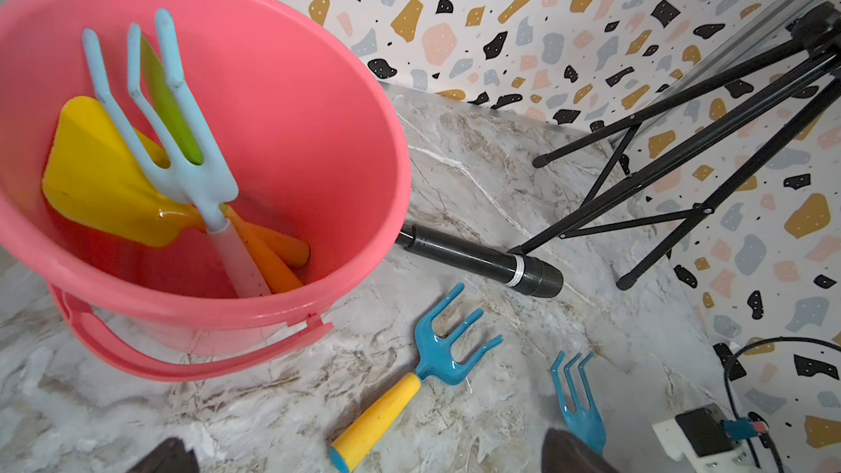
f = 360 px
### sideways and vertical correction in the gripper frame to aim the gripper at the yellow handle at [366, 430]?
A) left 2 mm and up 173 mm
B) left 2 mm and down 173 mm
B) left 2 mm and down 173 mm

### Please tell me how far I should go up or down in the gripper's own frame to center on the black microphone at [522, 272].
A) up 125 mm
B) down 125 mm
B) down 125 mm

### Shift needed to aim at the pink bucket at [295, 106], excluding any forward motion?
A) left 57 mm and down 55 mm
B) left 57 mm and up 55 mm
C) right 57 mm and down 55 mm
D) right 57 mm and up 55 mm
B) left 57 mm and up 55 mm

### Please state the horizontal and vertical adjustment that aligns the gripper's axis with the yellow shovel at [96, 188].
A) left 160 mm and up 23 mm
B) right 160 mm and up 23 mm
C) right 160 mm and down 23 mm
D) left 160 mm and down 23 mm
A) left 160 mm and up 23 mm

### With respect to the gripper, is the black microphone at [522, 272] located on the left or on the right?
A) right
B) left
A) right

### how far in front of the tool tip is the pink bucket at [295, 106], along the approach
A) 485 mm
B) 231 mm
B) 231 mm

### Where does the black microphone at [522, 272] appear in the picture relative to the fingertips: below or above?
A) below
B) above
B) above

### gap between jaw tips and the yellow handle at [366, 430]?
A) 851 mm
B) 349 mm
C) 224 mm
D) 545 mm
C) 224 mm

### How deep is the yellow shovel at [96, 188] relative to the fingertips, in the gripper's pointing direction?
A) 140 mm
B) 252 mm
A) 140 mm

